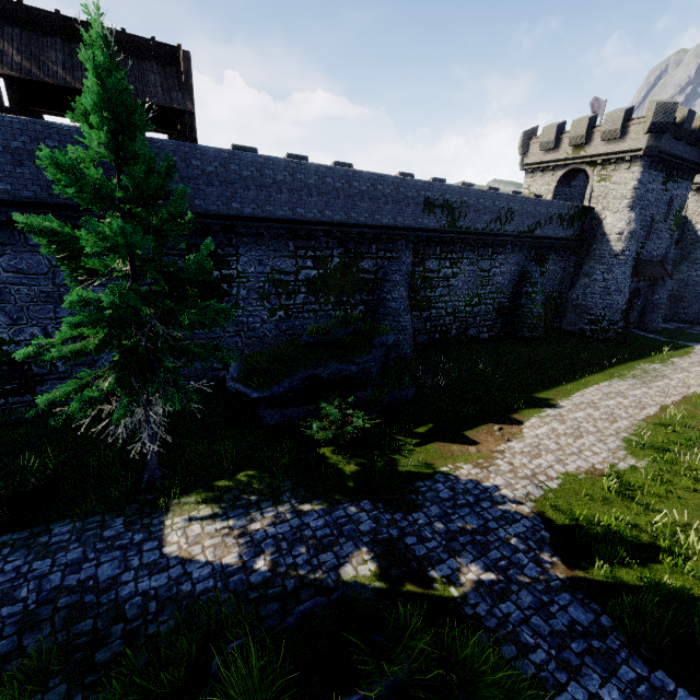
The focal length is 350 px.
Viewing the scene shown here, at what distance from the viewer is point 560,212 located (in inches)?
1056

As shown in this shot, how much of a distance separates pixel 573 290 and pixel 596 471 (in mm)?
23892

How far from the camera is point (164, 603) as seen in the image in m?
7.12

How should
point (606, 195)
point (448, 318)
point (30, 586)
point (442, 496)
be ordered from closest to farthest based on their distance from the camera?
point (30, 586) < point (442, 496) < point (448, 318) < point (606, 195)

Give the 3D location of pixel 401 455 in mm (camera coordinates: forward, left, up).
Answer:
(12164, -1806, -3668)

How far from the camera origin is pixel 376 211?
1889 cm

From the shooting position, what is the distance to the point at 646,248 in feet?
98.8

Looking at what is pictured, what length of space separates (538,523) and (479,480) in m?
1.90

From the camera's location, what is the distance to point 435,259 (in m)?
22.7

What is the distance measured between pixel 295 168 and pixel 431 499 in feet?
48.6

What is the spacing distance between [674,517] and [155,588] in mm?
13424

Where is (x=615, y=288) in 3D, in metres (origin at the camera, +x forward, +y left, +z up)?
(28.09, -21.29, 4.96)

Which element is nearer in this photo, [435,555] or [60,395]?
[60,395]

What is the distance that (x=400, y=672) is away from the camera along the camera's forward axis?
4.66 metres

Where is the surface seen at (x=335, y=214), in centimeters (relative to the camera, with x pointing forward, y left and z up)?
(1777, 75, 686)

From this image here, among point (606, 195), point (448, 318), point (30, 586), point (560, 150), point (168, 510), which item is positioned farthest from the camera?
point (560, 150)

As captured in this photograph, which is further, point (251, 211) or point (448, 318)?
point (448, 318)

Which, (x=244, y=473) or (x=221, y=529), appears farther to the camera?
(x=244, y=473)

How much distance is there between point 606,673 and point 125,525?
10.5 m

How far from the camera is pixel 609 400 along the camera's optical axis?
17125mm

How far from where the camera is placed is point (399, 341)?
21.0m

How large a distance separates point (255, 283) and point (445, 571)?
14.3 metres

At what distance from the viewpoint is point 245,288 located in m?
17.1
